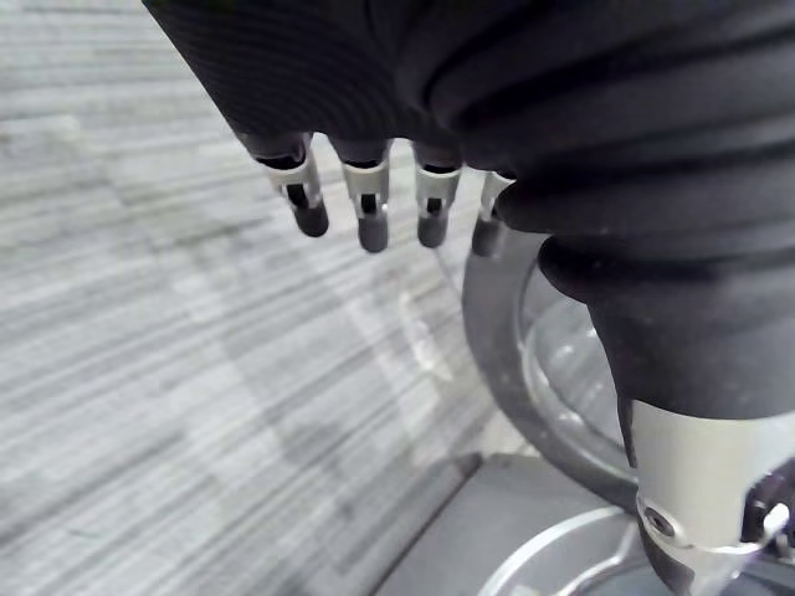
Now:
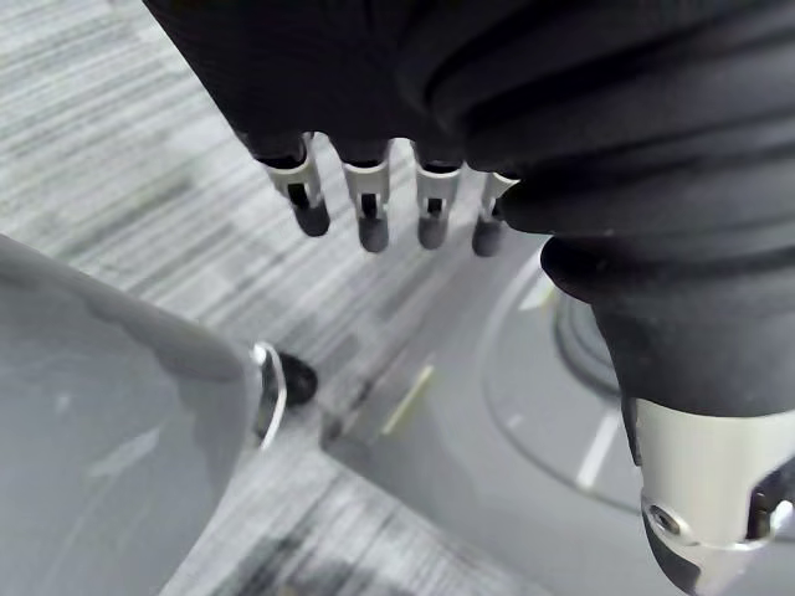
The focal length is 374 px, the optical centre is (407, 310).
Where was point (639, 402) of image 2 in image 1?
on the gripper
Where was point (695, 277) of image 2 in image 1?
on the gripper
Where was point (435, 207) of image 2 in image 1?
on the gripper
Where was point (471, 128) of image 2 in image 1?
on the gripper
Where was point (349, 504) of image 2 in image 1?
out of view
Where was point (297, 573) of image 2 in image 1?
out of view
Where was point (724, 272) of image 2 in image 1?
on the gripper
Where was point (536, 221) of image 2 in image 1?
on the gripper
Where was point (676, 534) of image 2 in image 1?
on the gripper
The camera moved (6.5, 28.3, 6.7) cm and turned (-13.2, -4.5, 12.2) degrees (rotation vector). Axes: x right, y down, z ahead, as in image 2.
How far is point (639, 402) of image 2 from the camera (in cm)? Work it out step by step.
In image 1: it moves with the camera, so can't triangulate
Depth ≈ 7.0 cm
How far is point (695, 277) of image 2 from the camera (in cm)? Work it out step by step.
In image 1: it moves with the camera, so can't triangulate
Depth ≈ 4.8 cm
